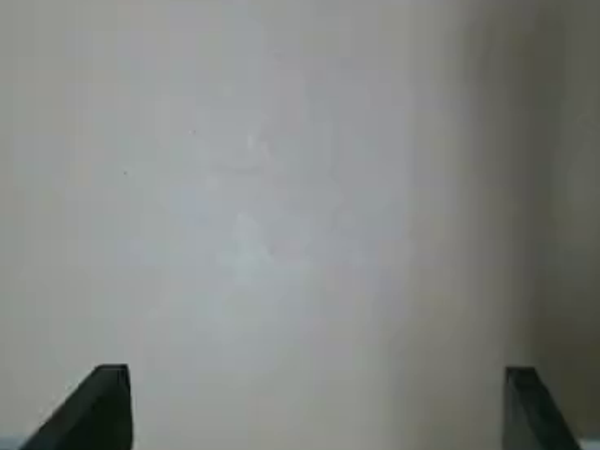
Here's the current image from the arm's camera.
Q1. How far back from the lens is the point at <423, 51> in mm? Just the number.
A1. 533

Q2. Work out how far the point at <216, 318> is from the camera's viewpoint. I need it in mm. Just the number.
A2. 631

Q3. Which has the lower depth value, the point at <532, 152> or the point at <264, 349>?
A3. point at <532, 152>

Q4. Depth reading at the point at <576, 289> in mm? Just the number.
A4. 575

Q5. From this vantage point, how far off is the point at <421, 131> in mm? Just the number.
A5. 553

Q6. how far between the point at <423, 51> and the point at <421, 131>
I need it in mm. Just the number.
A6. 70

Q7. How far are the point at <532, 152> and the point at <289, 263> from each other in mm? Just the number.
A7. 245

